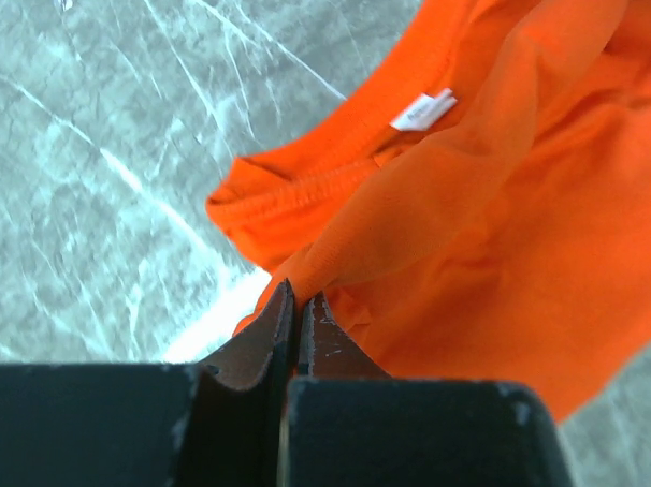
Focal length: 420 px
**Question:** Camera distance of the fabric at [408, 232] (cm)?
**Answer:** 15.0

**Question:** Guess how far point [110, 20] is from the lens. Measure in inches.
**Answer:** 8.9

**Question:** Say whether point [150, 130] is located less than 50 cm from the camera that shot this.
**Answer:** Yes

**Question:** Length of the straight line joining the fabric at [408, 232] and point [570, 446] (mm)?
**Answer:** 168

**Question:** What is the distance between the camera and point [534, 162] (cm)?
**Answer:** 19.1

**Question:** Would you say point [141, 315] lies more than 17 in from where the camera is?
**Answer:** No

